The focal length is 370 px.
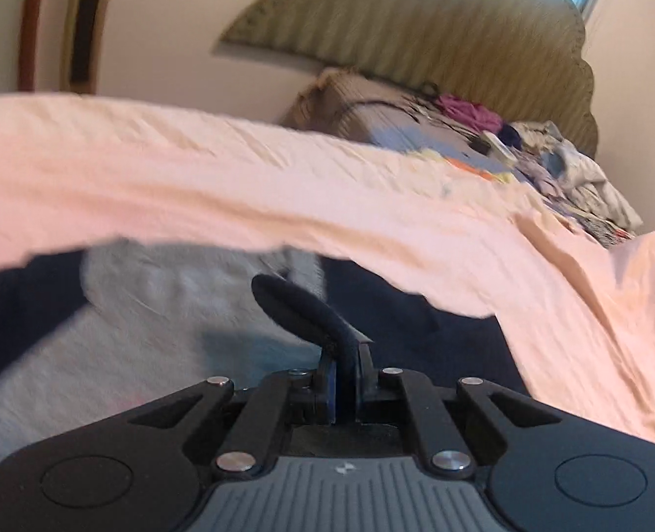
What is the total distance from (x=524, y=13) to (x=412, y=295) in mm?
1503

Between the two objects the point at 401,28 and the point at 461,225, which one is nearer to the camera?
the point at 461,225

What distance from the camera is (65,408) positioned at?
0.558 feet

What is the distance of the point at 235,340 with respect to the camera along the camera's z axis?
0.833 ft

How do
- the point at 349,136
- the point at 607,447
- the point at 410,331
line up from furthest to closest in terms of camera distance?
the point at 349,136
the point at 410,331
the point at 607,447

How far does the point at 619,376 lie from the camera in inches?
14.86

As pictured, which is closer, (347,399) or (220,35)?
(347,399)

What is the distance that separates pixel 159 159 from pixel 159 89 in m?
0.984

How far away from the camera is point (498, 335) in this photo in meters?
0.344

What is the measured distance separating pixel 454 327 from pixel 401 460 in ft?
0.956

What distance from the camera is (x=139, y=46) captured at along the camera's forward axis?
98.5 centimetres

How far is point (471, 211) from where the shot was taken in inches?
21.68

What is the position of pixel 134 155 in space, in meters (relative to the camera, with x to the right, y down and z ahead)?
(-0.224, -0.127, 0.374)

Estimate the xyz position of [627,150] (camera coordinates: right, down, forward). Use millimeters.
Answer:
(1718, -675, 1529)

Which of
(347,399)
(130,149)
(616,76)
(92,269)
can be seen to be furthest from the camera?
(616,76)

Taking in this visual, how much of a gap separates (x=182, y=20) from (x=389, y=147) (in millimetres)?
861

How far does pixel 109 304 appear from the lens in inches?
9.25

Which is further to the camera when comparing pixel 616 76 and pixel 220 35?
pixel 616 76

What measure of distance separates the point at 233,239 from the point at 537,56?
64.31 inches

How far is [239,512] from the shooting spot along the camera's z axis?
4.8 cm

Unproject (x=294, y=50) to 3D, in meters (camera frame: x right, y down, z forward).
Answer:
(-0.121, -0.743, 1.118)

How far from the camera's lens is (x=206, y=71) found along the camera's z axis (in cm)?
112.2

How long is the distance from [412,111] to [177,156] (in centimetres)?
81.8
